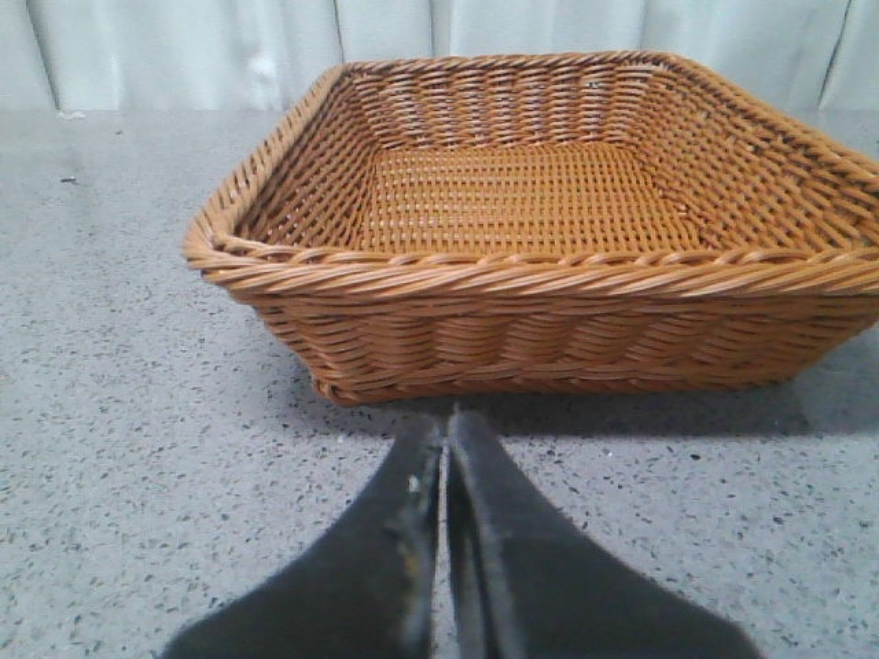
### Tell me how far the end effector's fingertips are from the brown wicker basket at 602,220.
about 26.2 cm

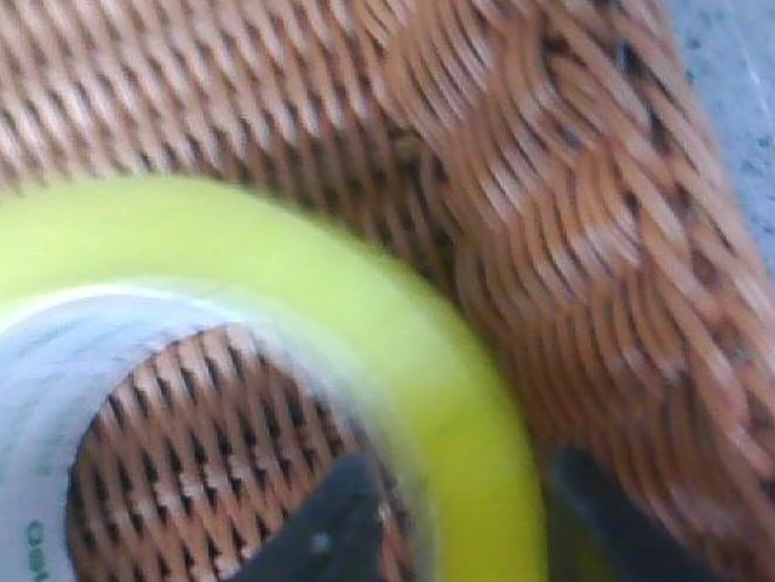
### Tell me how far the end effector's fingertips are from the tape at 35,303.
about 6.7 cm

